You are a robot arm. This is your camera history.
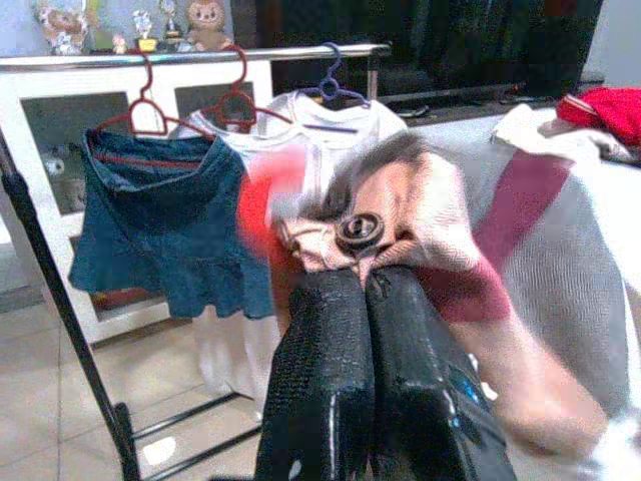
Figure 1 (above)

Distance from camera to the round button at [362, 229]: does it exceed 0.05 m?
yes
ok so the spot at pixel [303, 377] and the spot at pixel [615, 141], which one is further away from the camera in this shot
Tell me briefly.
The spot at pixel [615, 141] is farther.
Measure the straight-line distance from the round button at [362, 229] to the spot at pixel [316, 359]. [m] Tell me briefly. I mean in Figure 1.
About 0.037 m apart.
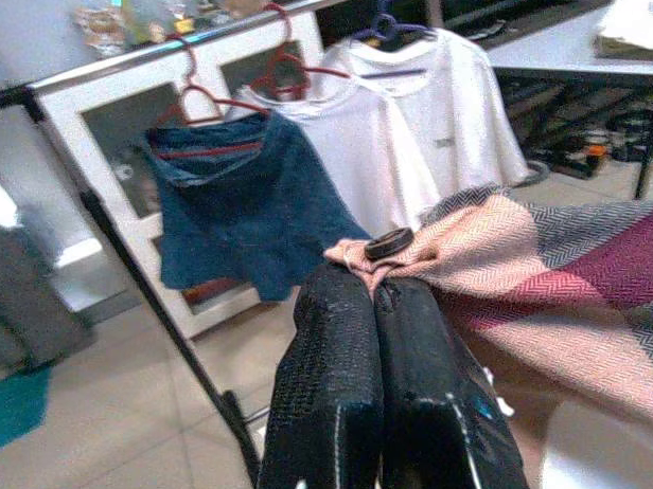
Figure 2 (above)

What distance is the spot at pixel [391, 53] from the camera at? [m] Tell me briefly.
Around 0.800 m.
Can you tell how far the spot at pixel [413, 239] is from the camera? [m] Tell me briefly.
It's 0.096 m away.
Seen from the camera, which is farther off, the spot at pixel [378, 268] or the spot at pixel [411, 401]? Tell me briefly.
My answer is the spot at pixel [378, 268].
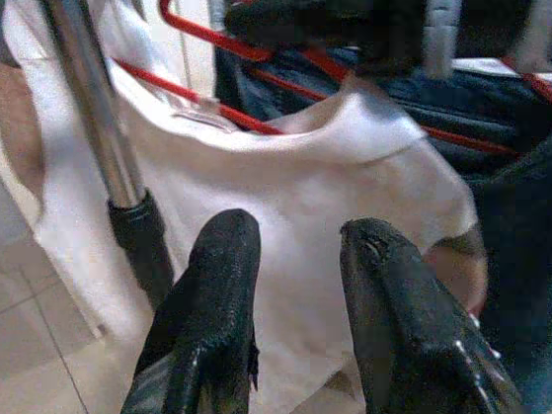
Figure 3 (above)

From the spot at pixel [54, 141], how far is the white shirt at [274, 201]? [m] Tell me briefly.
It's about 0.170 m.
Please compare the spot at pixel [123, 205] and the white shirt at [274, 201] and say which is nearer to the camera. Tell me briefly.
The spot at pixel [123, 205].
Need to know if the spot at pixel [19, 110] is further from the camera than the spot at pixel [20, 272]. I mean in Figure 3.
no
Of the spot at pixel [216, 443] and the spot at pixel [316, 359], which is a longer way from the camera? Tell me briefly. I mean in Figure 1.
The spot at pixel [216, 443], I'd say.
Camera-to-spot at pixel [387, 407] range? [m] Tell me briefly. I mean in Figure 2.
The depth is 0.061 m.
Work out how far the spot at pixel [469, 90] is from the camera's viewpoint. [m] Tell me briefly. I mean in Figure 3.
I'd estimate 0.300 m.
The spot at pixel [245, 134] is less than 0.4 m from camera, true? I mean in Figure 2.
no
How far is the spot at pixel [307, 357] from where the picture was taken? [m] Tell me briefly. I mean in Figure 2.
Approximately 0.065 m.
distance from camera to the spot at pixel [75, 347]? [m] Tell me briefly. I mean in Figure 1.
0.762 m from the camera.
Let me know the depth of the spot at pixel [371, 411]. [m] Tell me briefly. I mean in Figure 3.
Roughly 0.070 m from the viewpoint.
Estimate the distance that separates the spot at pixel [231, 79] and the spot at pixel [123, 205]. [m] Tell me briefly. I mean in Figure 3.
It comes to 0.154 m.
